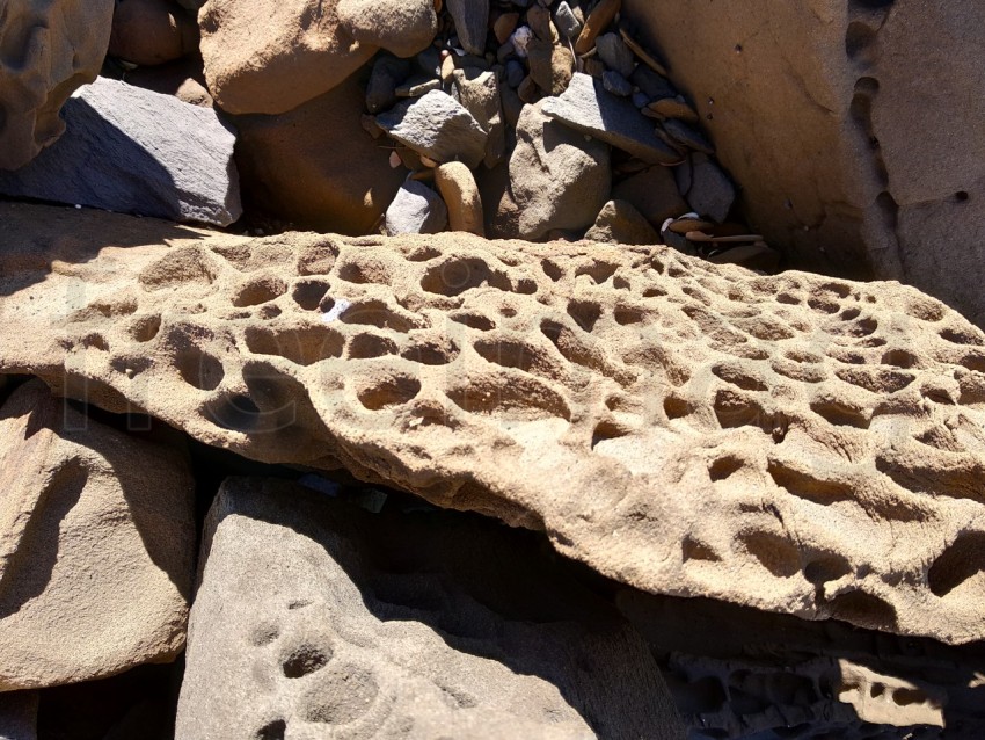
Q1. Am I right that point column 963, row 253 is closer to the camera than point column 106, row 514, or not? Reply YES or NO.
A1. NO

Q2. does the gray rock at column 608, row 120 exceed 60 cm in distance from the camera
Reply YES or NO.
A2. YES

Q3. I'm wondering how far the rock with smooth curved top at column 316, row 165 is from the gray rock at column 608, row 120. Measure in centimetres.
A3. approx. 27.2 cm

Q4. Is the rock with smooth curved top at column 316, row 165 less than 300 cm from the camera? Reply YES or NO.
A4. YES

